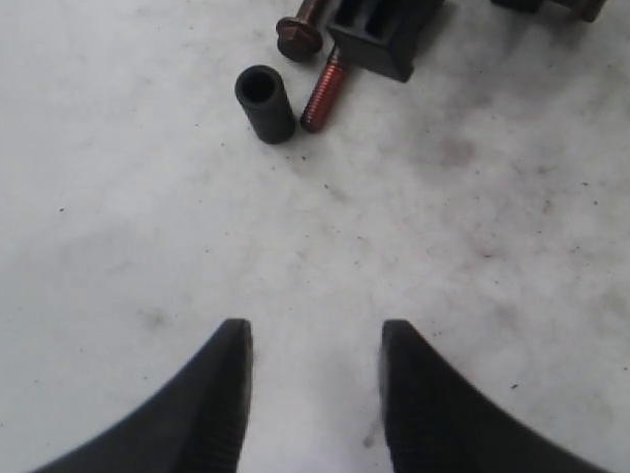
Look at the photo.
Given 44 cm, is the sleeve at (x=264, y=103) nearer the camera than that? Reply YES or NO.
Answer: YES
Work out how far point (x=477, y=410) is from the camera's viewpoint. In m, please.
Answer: 0.081 m from the camera.
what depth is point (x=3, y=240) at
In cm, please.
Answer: Point (x=3, y=240) sits about 22.1 cm away.
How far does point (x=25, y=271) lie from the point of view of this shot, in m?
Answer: Close to 0.217 m.
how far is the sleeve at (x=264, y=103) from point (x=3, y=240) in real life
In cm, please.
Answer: My estimate is 13.2 cm.
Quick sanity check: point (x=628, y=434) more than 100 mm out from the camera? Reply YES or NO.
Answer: YES
